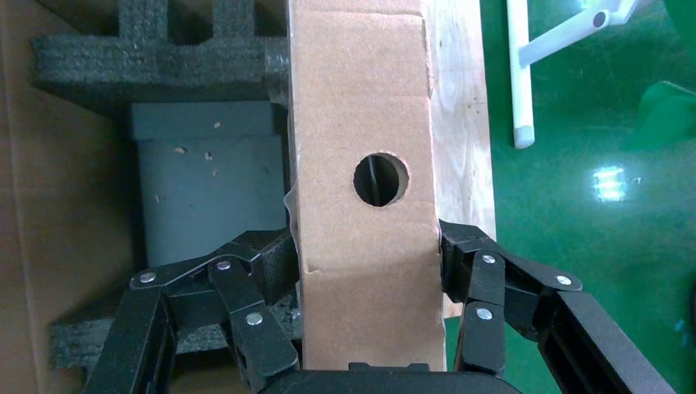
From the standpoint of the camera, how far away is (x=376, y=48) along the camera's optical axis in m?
0.127

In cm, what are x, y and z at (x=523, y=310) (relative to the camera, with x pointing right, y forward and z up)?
(5.3, 10.8, -3.3)

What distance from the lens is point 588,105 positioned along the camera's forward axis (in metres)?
1.214

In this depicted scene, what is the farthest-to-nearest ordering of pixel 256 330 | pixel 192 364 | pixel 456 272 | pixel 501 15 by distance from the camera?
pixel 501 15, pixel 192 364, pixel 456 272, pixel 256 330

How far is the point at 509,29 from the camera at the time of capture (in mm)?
1120

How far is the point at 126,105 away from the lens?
388 millimetres

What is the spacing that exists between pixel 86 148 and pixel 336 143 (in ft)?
1.302

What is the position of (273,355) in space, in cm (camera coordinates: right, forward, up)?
(-1.6, 7.7, -3.3)

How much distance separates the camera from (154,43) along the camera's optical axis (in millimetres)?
325

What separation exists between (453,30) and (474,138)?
31.3 cm

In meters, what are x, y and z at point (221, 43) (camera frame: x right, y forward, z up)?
(-0.122, 0.337, 0.149)

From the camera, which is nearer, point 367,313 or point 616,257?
point 367,313

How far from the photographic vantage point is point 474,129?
1.059 meters

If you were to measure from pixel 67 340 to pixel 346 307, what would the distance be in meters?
0.339

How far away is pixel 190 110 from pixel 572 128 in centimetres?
124.8

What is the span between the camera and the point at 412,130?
0.420 feet

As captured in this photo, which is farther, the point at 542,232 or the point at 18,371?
the point at 542,232

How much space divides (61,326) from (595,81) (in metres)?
1.507

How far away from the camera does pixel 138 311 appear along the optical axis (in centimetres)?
8.9

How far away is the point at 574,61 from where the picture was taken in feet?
3.889

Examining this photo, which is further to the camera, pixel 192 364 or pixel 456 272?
pixel 192 364

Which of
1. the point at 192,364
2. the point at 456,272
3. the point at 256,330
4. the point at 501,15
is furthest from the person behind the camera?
the point at 501,15

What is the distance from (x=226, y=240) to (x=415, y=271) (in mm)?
360
